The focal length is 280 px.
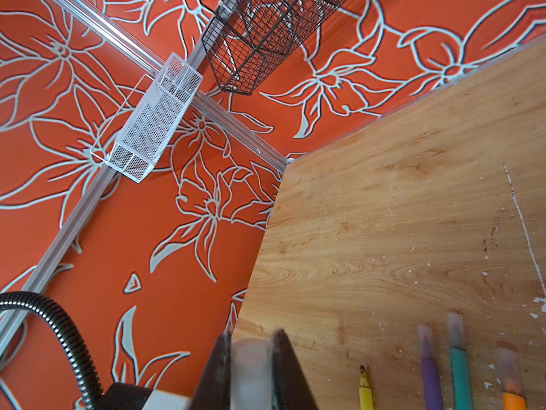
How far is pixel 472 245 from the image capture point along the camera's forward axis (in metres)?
0.37

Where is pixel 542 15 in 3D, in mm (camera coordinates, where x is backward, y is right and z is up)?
(-431, 396, 263)

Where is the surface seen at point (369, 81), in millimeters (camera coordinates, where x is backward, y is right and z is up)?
(-603, 204, 249)

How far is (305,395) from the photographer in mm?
70

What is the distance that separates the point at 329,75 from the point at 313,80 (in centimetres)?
4.0

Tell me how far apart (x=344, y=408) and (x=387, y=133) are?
46.1cm

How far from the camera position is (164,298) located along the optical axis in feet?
2.15

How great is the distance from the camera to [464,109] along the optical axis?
0.47 m

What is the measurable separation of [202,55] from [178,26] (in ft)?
0.26

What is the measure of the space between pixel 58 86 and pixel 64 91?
0.01 metres

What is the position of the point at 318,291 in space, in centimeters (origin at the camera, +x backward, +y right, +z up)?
(-53.8, 8.1, -14.8)

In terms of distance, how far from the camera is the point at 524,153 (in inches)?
14.78

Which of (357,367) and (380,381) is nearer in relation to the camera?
(380,381)

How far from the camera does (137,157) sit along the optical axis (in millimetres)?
538

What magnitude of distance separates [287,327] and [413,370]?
0.24m

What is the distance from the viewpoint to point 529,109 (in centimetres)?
39.4

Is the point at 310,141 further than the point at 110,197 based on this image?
Yes

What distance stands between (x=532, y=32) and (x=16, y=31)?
0.97 meters

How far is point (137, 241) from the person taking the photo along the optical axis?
640mm

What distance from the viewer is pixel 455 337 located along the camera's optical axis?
335 millimetres

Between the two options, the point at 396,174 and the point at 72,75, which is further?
the point at 72,75

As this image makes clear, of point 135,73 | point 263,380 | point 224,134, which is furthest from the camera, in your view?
point 224,134

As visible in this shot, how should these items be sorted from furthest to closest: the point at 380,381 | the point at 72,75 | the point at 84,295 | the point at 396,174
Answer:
the point at 72,75 → the point at 84,295 → the point at 396,174 → the point at 380,381
